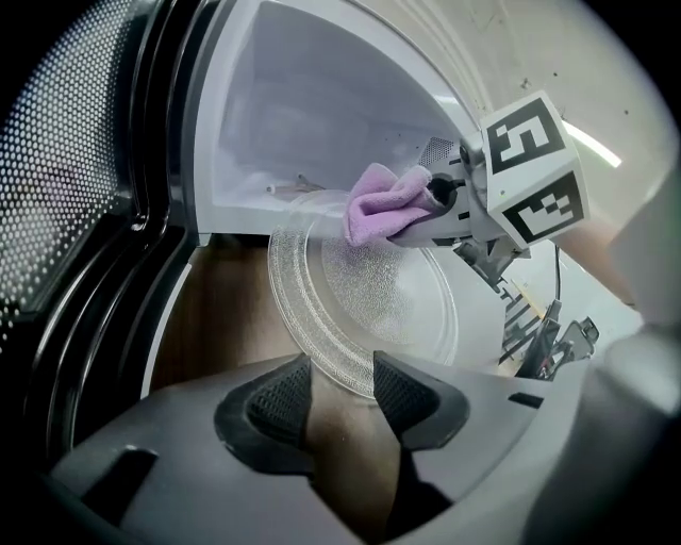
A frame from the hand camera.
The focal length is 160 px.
### What's the distance from my viewpoint to the spot at (408, 181)?
(A) 0.092m
(B) 0.139m
B

### Does the spot at (205, 171) lie farther from the camera than the spot at (434, 145)?
(A) Yes
(B) No
B

### Distance, the spot at (434, 145) to the spot at (280, 198)?
(A) 0.258m
(B) 0.129m
A

### Now find how far the spot at (205, 171) is from the spot at (238, 155).
(A) 0.239m
(B) 0.051m
(C) 0.111m
A

